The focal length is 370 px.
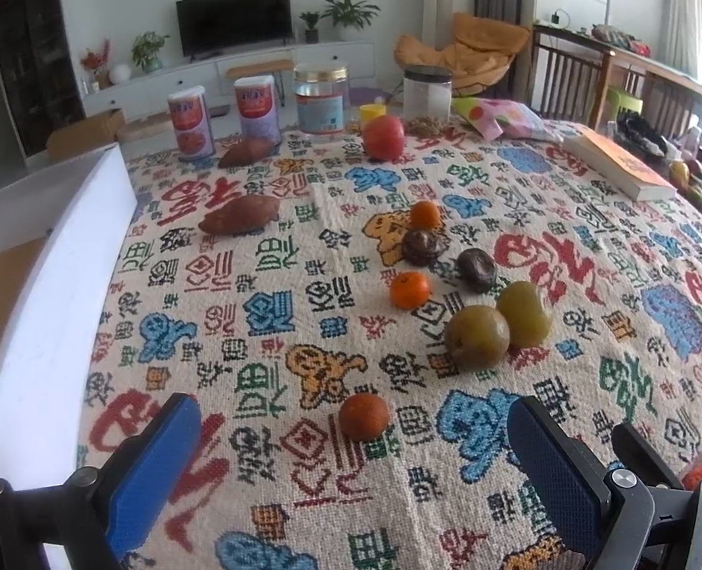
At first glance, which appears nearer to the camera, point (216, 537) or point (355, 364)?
point (216, 537)

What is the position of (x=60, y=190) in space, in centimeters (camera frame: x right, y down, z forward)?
(-39.3, -13.0, 38.0)

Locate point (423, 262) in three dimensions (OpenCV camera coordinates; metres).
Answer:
(0.069, -0.021, 0.350)

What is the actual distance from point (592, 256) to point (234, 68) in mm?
2686

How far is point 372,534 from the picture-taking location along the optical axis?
186mm

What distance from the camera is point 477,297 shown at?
325 mm

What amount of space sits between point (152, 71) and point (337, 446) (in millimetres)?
3080

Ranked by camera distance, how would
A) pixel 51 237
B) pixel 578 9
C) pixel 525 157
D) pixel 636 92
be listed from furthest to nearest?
pixel 636 92
pixel 578 9
pixel 525 157
pixel 51 237

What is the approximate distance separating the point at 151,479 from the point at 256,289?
10.71 inches

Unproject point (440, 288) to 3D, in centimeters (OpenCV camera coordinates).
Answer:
(8.2, 0.3, 33.5)

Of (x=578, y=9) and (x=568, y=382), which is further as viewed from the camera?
(x=578, y=9)

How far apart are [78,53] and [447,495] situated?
3.416 meters

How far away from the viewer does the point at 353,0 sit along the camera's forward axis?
2260 mm

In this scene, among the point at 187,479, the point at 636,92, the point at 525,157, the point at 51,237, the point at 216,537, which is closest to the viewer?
the point at 216,537

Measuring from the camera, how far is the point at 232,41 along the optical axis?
90.45 inches

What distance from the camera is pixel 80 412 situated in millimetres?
237

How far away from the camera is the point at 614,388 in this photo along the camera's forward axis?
243 mm

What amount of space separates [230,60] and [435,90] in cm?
243.1

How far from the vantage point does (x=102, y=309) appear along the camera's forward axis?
32.3 cm

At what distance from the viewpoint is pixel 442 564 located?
0.167 metres

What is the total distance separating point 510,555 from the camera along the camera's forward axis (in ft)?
0.543

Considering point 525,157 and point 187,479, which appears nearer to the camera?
point 187,479

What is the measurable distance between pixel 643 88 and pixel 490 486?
139.68 inches
